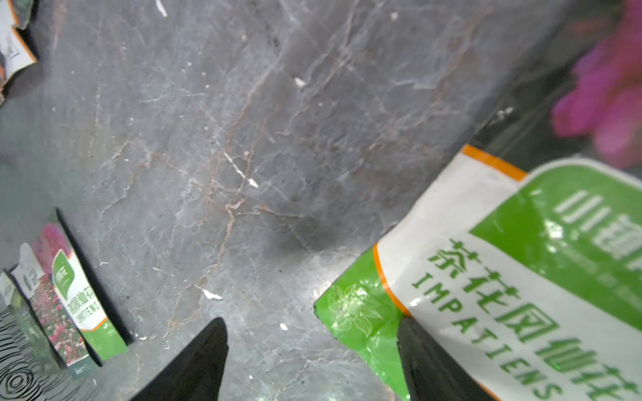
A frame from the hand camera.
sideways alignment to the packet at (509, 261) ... right: 2.3 inches
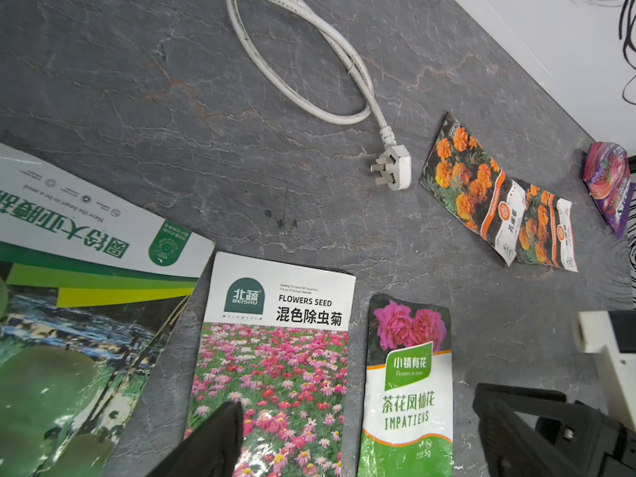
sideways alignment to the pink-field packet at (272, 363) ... left: 2.4 inches
